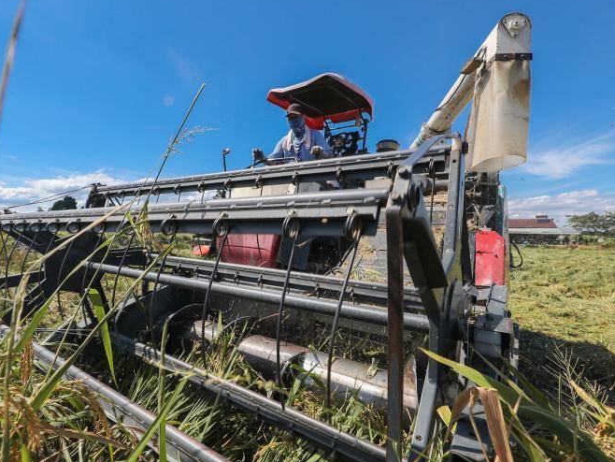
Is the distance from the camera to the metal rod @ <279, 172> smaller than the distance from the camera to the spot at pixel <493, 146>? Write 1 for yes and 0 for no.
0
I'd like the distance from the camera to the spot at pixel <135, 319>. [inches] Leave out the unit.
69.3
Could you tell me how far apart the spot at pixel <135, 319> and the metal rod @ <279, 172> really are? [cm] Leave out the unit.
93.5
